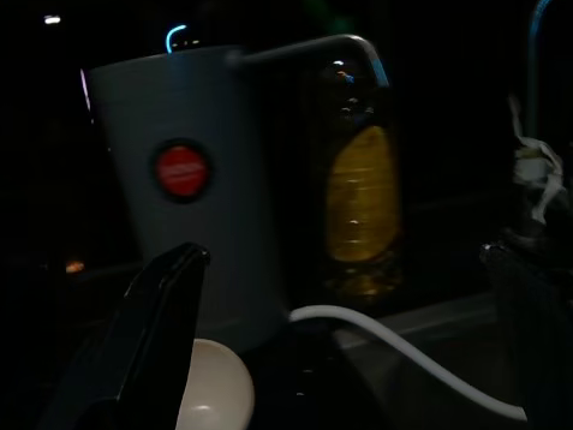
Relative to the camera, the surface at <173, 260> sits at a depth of 9.5 cm.
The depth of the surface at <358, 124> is 45.1 cm.
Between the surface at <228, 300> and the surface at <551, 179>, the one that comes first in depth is the surface at <228, 300>.
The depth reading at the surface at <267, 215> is 39.5 cm.
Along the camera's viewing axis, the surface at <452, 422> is 44.6 cm out.
